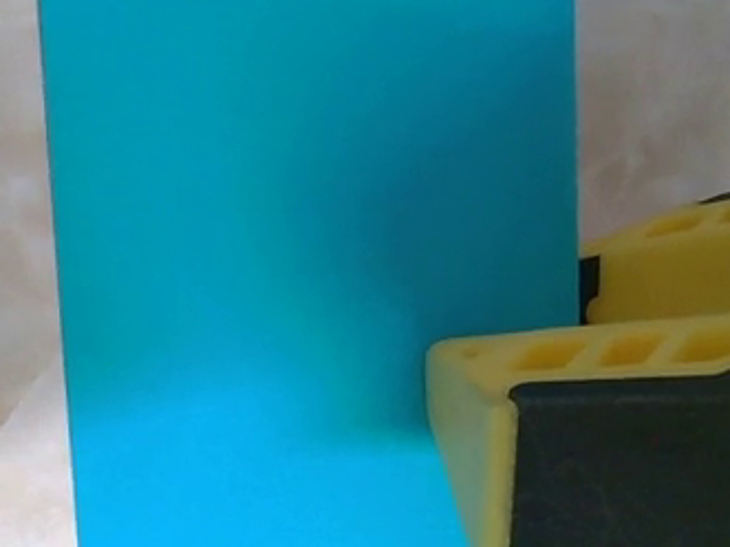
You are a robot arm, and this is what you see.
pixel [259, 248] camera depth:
146 millimeters
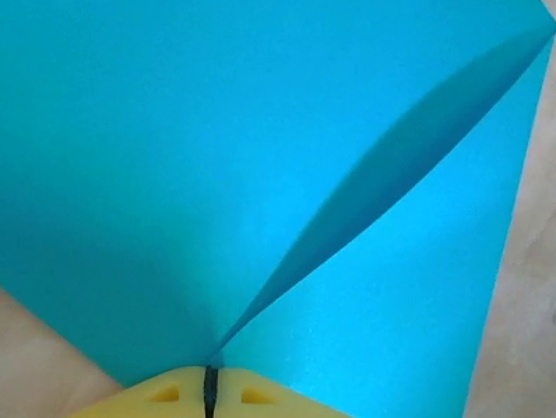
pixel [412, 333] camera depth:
118 millimeters
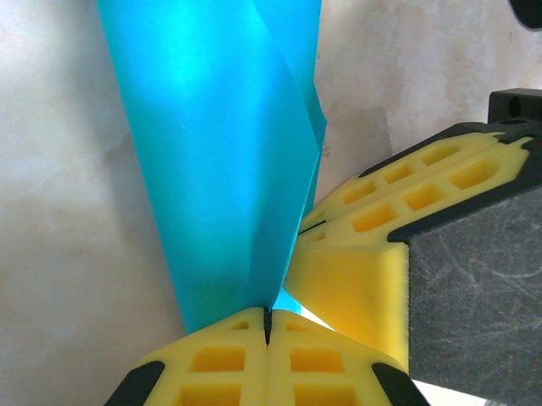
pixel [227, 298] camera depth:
82 millimeters
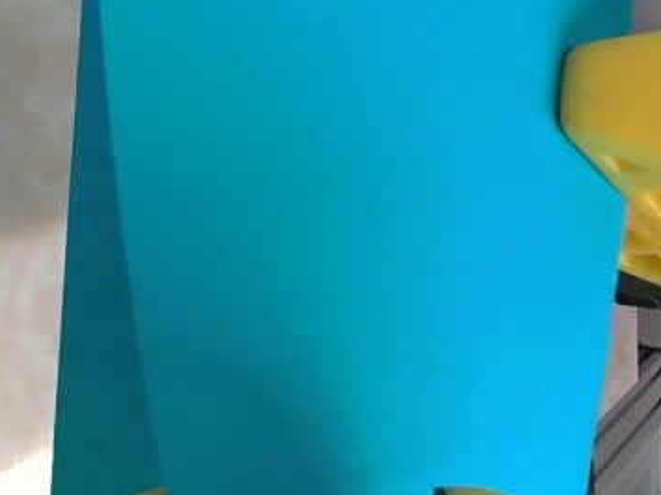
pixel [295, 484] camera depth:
89 millimeters
